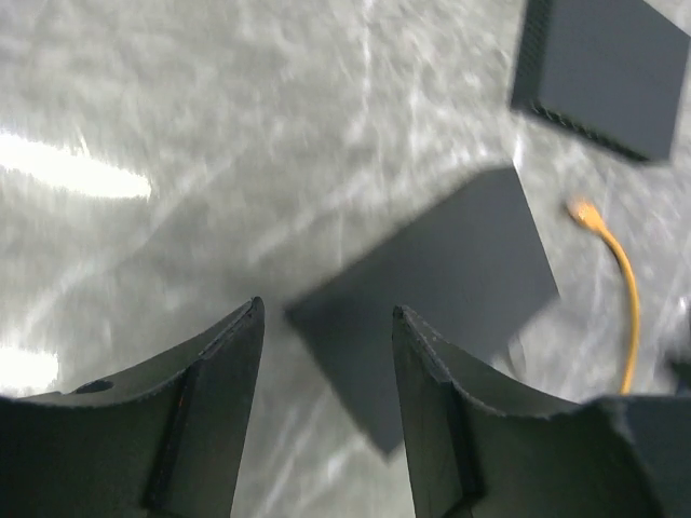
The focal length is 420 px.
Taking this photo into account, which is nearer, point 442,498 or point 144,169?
point 442,498

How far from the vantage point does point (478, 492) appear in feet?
0.212

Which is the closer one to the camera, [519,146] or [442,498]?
[442,498]

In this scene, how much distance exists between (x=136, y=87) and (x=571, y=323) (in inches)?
13.07

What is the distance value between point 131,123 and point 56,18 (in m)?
0.045

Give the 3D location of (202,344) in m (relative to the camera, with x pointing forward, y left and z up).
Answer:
(0.101, 0.034, -0.020)

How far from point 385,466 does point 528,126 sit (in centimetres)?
24.4

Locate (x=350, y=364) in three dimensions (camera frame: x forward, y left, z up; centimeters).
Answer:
(22.7, -0.3, -5.5)

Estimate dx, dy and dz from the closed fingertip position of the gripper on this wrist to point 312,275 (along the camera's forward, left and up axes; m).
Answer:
(0.076, 0.011, 0.010)

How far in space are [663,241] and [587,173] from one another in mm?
129

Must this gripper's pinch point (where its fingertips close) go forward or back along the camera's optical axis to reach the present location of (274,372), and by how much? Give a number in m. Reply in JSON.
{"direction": "forward", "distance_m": 0.072}

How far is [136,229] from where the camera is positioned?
0.607 feet

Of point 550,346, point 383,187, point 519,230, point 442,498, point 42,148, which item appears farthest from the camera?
point 550,346

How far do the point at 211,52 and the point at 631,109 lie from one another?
11.28 inches

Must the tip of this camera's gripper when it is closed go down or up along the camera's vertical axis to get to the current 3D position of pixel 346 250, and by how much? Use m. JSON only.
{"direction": "up", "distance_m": 0.024}

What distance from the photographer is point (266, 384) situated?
0.219 meters

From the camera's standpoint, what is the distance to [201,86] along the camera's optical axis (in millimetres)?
192

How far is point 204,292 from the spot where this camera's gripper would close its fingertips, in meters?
0.079

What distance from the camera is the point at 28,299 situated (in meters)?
0.169

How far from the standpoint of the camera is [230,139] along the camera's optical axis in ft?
0.656

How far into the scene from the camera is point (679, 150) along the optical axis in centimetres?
38.0

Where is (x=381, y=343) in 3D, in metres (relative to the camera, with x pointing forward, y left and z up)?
(0.230, -0.021, -0.045)

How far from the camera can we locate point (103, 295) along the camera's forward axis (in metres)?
0.181

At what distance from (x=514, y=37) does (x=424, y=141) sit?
0.103m

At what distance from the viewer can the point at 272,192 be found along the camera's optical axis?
0.212 m

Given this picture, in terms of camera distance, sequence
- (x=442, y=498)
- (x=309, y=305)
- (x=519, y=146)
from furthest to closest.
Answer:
1. (x=519, y=146)
2. (x=309, y=305)
3. (x=442, y=498)

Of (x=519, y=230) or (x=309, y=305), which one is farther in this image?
(x=519, y=230)
